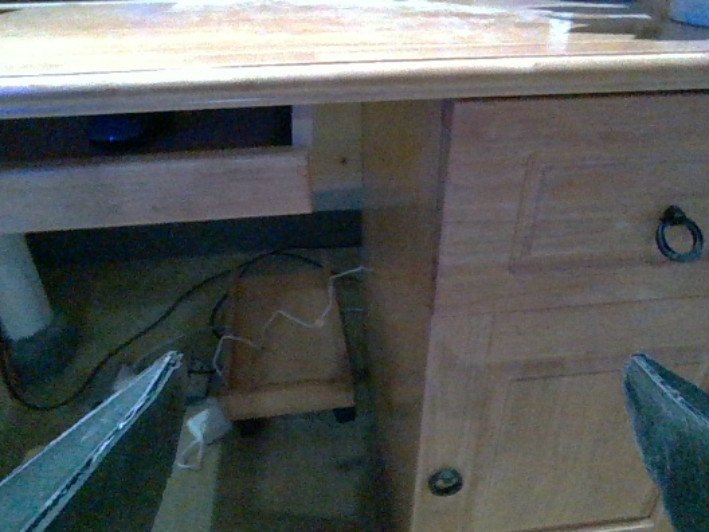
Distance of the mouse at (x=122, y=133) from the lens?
Approximately 37.4 centimetres.
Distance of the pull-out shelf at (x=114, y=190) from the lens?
Approximately 37.2 centimetres.
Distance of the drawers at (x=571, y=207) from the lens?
Approximately 43.0 centimetres.
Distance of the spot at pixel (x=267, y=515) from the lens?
Approximately 94.7 centimetres.
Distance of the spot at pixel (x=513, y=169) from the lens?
Approximately 40.5 centimetres.
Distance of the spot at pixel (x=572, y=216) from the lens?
Approximately 43.5 centimetres.
